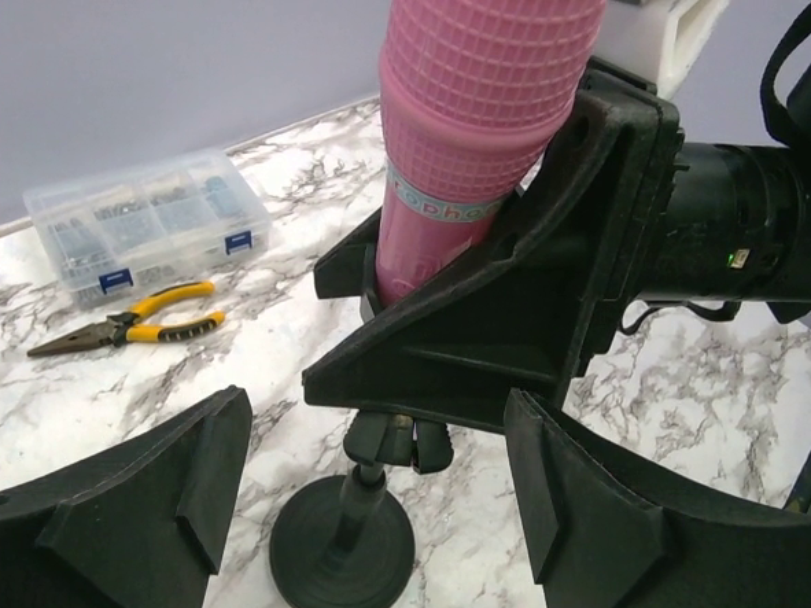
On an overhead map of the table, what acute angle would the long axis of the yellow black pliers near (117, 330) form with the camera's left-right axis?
26°
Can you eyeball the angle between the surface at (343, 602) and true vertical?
86°
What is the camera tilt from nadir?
41°
